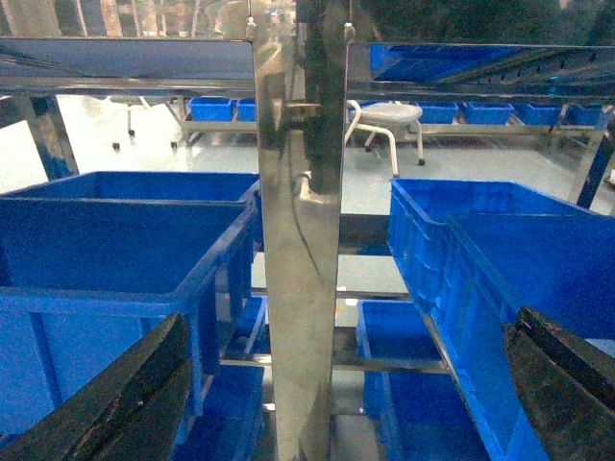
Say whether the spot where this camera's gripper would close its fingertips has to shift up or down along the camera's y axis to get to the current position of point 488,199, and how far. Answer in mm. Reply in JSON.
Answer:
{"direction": "up", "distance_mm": 125}

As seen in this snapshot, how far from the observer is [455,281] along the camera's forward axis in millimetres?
511

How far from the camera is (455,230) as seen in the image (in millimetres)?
522

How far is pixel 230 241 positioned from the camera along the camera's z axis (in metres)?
0.48

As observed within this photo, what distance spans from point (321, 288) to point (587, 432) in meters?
0.14

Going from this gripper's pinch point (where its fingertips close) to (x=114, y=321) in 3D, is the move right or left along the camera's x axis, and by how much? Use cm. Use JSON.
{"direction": "left", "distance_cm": 17.9}

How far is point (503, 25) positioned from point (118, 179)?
3.377ft

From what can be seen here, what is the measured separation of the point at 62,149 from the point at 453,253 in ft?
3.08

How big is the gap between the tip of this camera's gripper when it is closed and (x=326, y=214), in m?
0.09

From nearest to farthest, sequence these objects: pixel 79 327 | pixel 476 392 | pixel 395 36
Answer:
pixel 395 36 → pixel 79 327 → pixel 476 392

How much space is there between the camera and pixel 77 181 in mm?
912

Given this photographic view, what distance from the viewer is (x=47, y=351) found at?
0.35 m

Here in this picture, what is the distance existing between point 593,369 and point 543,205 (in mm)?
893

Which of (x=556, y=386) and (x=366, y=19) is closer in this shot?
(x=556, y=386)

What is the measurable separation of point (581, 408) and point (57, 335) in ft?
1.27

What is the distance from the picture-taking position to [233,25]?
150 millimetres

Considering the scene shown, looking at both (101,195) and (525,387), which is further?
(101,195)

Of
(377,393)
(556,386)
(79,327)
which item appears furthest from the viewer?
(377,393)

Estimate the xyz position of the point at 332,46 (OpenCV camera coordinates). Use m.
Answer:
(0.006, -0.074, 0.148)

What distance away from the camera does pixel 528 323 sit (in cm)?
9.4

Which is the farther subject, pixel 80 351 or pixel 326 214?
pixel 80 351

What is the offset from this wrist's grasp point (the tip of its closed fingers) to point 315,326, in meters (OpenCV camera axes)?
(-0.009, 0.026, 0.115)

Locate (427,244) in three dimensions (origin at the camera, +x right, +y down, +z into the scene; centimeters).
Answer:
(17.7, 0.9, 62.0)

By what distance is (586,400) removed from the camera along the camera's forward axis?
0.08 metres

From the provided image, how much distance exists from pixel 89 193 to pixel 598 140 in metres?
1.21

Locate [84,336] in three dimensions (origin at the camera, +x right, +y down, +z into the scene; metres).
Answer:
(-0.202, 0.086, 0.337)

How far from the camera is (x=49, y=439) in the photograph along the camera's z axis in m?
0.06
